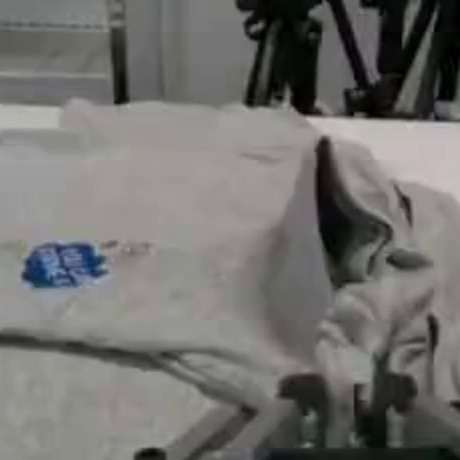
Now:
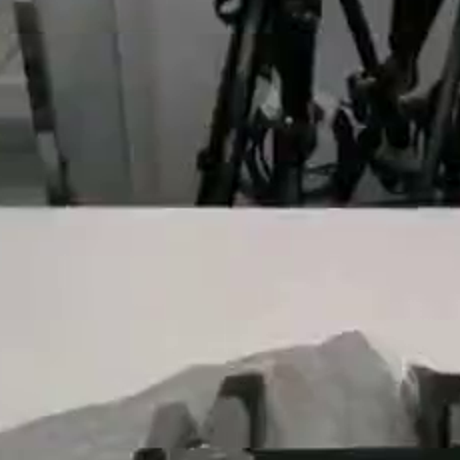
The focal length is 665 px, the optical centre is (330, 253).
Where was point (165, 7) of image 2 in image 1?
[199, 56]
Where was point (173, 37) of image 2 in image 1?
[204, 81]
